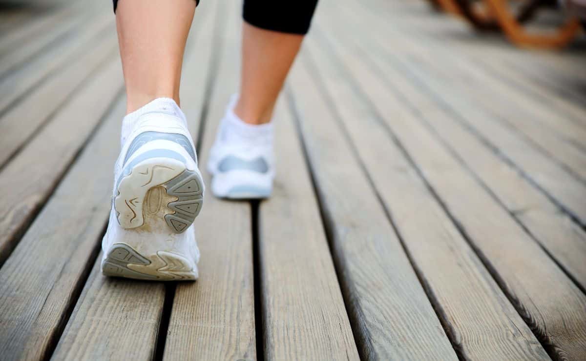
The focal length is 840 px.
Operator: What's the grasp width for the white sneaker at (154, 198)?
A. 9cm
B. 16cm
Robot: A. 9cm
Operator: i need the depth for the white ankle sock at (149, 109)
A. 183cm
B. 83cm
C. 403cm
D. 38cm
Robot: B. 83cm
